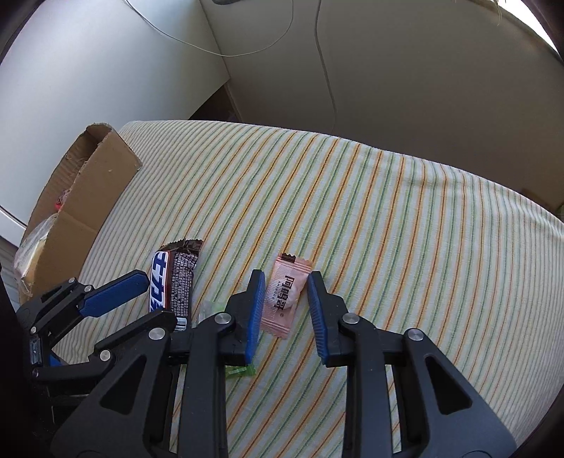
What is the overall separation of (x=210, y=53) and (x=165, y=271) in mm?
589

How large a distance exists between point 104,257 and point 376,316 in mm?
245

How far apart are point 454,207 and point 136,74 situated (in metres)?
0.54

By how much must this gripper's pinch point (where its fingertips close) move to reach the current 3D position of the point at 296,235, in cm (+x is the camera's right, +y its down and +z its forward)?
(0.8, -2.8, 1.0)

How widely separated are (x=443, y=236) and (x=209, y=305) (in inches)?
6.34

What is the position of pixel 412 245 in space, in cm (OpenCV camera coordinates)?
(8.3, 1.5, 12.0)

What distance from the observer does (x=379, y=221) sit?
13.2 cm

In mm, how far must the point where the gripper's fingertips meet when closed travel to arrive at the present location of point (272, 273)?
9

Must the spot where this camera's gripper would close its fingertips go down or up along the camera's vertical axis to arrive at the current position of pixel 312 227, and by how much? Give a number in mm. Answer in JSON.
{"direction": "up", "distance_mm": 33}

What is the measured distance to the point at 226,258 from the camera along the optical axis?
0.464 feet

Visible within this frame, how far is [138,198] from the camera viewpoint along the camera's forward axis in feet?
0.62

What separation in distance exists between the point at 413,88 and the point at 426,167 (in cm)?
34.7

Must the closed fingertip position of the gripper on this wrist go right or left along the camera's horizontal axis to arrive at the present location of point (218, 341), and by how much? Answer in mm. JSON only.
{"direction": "left", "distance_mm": 24}

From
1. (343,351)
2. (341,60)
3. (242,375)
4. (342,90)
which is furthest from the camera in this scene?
(342,90)

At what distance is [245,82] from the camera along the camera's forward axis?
0.53m

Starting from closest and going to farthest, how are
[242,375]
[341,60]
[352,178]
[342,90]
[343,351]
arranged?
[343,351] < [242,375] < [352,178] < [341,60] < [342,90]

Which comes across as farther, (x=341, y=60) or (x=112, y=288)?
(x=341, y=60)

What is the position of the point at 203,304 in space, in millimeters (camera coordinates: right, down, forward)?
(-52, 53, 126)

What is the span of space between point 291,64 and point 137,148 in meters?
0.40

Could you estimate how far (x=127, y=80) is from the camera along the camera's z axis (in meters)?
0.28

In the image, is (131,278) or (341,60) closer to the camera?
(131,278)

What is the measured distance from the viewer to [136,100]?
0.32 m

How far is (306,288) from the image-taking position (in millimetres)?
122

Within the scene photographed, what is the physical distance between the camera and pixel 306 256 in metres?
0.13

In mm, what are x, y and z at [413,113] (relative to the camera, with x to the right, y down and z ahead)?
(296, -247, 384)

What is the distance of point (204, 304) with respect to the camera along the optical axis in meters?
0.13

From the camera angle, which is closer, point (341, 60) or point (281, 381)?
point (281, 381)
